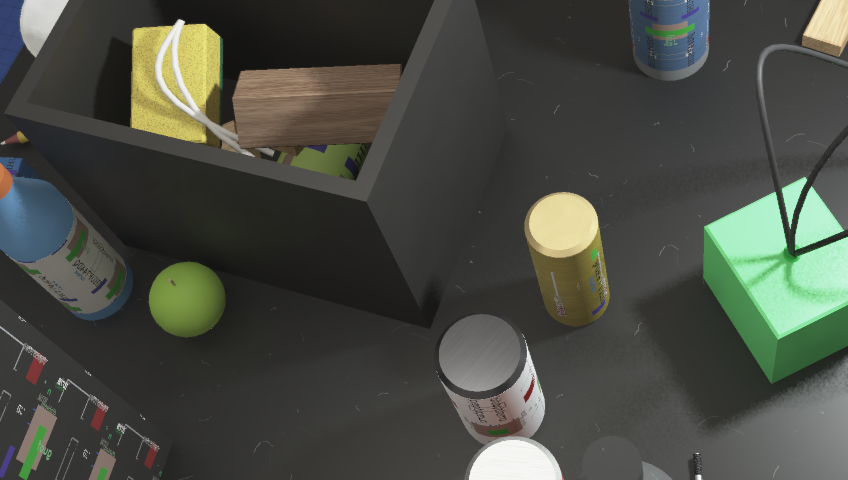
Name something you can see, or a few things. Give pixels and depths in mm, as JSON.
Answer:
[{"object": "can", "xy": [490, 376], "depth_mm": 846}]

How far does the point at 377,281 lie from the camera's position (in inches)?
37.32

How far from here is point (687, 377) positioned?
37.17 inches

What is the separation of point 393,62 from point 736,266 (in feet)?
1.09

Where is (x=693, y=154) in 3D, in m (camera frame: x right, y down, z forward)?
(0.227, -0.072, 1.031)

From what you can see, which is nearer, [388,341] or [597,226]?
[597,226]

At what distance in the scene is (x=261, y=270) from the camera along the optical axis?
1.03 meters

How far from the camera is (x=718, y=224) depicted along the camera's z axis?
896 millimetres

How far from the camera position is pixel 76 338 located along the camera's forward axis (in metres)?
1.07

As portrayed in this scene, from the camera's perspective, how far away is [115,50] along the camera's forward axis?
1.00m

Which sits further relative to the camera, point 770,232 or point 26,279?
point 26,279

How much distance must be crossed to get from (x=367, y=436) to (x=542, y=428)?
140mm

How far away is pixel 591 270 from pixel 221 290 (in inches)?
12.51

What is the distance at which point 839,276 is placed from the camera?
859 millimetres

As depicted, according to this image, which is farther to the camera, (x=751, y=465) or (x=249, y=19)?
(x=249, y=19)

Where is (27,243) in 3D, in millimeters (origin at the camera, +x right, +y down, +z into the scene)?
(-308, 3, 950)

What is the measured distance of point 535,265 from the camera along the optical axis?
91.0 centimetres

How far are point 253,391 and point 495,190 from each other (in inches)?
10.49
